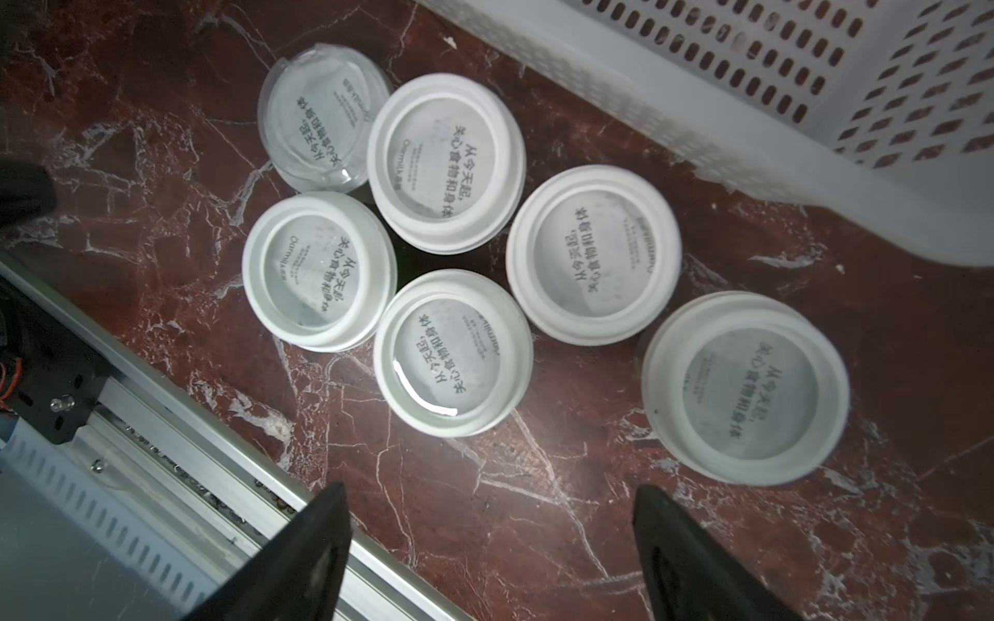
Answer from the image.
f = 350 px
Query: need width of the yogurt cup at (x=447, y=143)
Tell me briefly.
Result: Approximately 6.8 cm.
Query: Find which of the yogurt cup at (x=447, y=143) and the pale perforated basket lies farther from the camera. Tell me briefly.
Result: The pale perforated basket is more distant.
